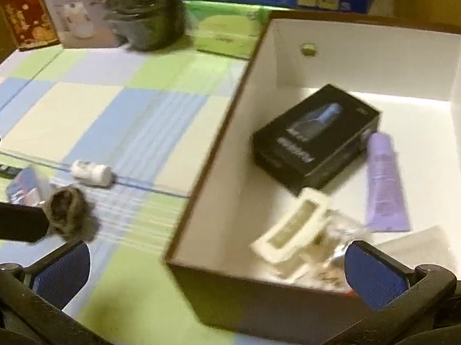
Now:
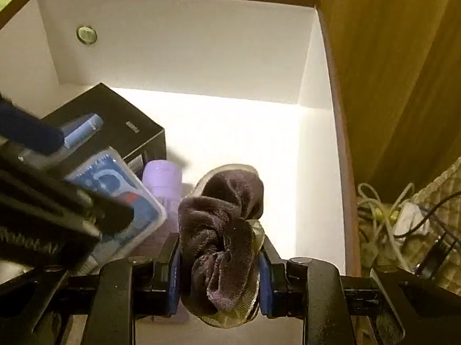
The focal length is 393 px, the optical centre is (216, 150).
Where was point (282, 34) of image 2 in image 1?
[442, 52]
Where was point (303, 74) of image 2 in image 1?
[454, 80]
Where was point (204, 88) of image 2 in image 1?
[389, 89]
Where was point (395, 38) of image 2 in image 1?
out of view
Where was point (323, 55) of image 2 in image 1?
out of view
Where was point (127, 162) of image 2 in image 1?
[363, 133]
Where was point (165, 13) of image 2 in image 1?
[369, 37]
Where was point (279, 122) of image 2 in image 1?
[440, 113]
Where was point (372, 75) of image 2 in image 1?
out of view
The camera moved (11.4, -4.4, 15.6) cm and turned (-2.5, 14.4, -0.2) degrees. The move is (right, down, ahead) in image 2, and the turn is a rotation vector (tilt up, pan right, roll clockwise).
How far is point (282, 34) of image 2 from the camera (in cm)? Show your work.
Match in image 1: (442, 52)
Lens distortion: too large to triangulate
Depth by eye: about 30.8 cm
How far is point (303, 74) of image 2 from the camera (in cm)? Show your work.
Match in image 1: (454, 80)
Lens distortion: too large to triangulate
Depth by eye: about 33.4 cm
